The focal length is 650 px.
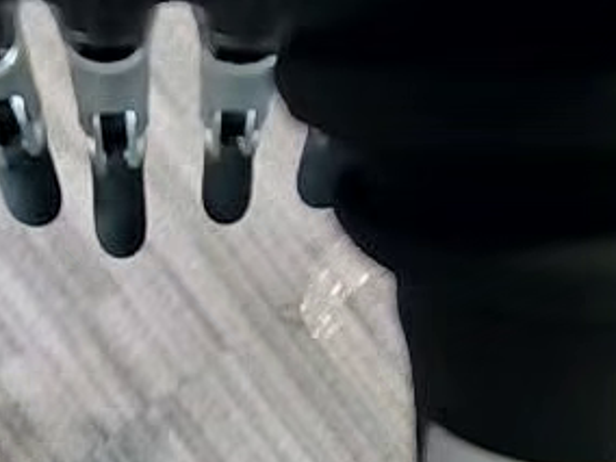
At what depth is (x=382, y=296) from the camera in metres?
0.726

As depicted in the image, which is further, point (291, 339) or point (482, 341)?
point (291, 339)

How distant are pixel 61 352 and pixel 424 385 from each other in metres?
0.544

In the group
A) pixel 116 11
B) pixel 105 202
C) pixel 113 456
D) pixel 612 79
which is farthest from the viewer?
pixel 113 456

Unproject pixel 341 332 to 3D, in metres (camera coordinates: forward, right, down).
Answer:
(0.686, 0.035, 0.105)

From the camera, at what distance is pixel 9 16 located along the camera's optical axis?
0.354ft

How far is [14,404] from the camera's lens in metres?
0.515

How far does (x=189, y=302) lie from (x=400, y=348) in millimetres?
234

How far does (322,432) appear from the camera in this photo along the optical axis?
2.075 feet

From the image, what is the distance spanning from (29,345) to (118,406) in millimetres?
96

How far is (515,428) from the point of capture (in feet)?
0.197

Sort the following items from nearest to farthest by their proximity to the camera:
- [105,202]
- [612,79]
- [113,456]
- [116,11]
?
[612,79], [116,11], [105,202], [113,456]

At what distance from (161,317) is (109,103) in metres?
0.485

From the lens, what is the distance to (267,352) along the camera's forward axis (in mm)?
640

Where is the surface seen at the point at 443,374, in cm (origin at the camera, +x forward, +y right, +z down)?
(6.2, 1.2, 1.3)

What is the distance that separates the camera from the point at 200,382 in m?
0.598

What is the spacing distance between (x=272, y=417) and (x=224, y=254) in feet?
0.557

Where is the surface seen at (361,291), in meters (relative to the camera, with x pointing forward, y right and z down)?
(0.716, 0.055, 0.065)

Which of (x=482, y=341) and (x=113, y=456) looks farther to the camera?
(x=113, y=456)

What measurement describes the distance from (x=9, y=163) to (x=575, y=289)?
0.438 feet

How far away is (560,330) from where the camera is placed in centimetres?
5.6

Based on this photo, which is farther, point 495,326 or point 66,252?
point 66,252

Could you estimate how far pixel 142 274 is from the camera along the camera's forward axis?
2.018 ft
